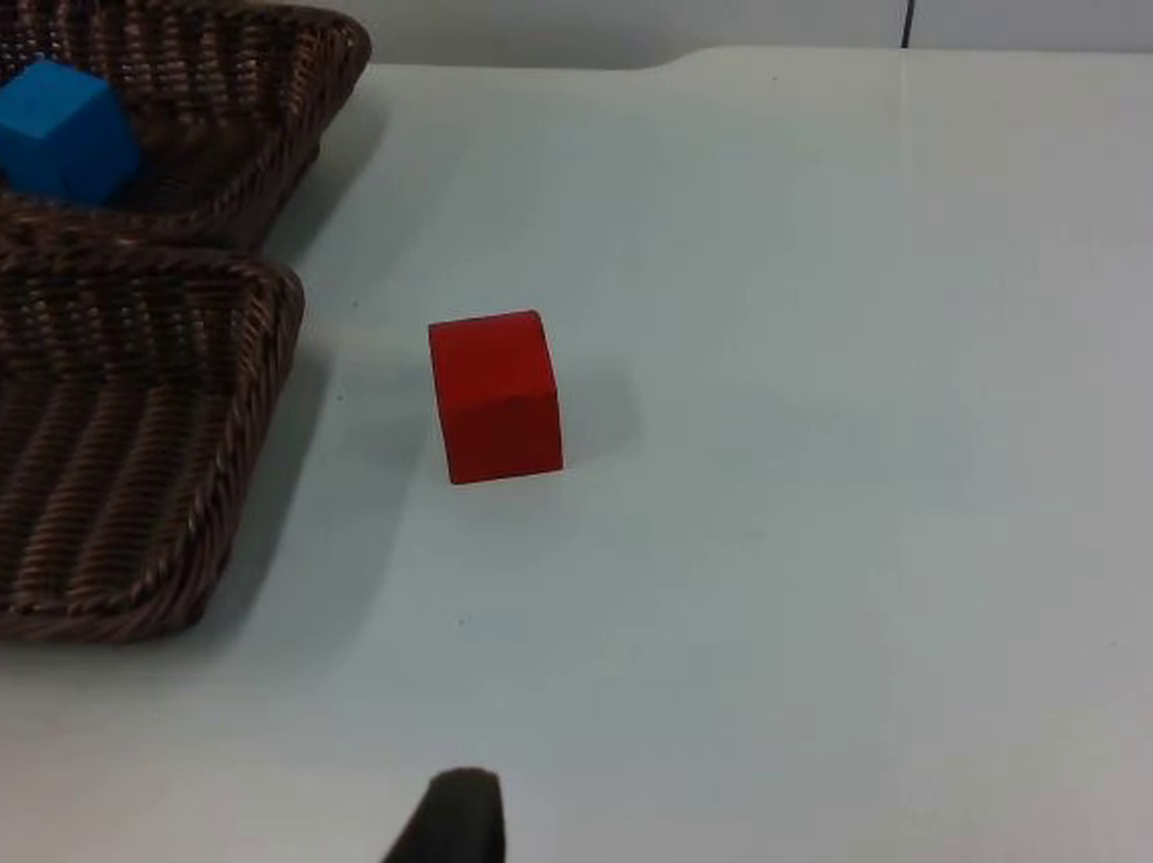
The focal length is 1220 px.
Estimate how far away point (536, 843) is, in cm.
41.0
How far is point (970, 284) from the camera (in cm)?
58.0
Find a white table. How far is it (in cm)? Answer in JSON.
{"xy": [880, 403], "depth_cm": 53.3}
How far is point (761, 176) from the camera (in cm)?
64.5
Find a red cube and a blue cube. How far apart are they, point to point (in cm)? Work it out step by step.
Red cube: at (493, 395), depth ≈ 47.8 cm
Blue cube: at (55, 131), depth ≈ 59.1 cm
Difference across the image ≈ 25.4 cm
Depth difference = 59.1 − 47.8 = 11.3 cm
Total distance = √(difference across the image² + depth difference²) = √(25.4² + 11.3²) = 27.8 cm
